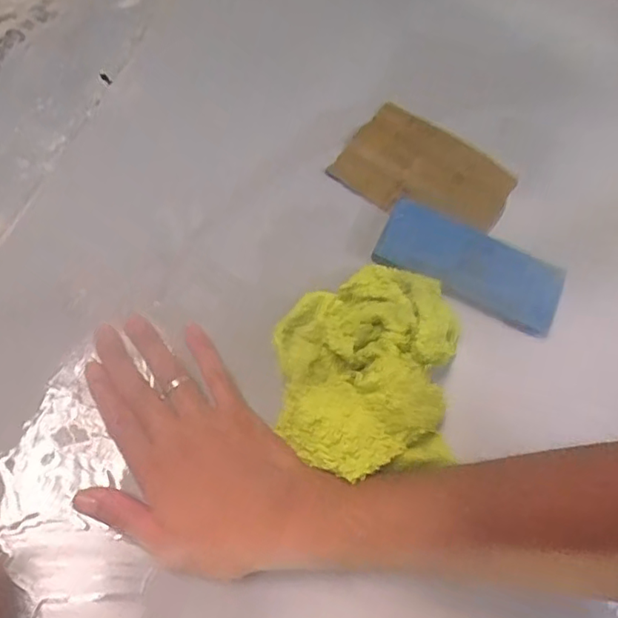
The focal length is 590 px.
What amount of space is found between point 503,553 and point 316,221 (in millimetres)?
281

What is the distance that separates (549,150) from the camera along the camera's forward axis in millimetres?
645

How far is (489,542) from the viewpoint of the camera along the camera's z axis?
0.978 ft

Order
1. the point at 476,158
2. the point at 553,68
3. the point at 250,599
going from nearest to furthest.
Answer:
1. the point at 250,599
2. the point at 476,158
3. the point at 553,68

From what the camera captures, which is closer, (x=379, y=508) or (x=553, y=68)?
(x=379, y=508)

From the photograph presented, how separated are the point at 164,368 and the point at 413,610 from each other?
8.61 inches

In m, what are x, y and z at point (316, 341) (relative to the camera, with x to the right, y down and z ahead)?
(0.005, 0.021, 0.380)

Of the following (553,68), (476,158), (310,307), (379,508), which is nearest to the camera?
(379,508)

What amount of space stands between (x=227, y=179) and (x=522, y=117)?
31.3 centimetres

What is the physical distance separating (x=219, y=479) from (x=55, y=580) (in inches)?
4.49

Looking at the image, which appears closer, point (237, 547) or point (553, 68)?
point (237, 547)

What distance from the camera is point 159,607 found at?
0.351 metres

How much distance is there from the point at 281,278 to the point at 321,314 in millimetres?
62

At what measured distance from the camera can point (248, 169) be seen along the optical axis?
483 millimetres

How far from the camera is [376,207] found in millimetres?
475

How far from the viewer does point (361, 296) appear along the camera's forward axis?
400mm

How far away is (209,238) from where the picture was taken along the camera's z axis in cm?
44.8

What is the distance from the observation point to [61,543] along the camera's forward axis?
356 mm

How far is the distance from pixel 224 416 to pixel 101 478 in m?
0.087

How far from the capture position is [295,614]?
0.356 metres

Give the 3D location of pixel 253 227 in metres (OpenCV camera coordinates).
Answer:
(-0.044, -0.065, 0.467)

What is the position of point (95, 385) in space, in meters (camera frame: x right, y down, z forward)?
(-0.140, 0.050, 0.385)

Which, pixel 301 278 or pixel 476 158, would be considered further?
pixel 476 158
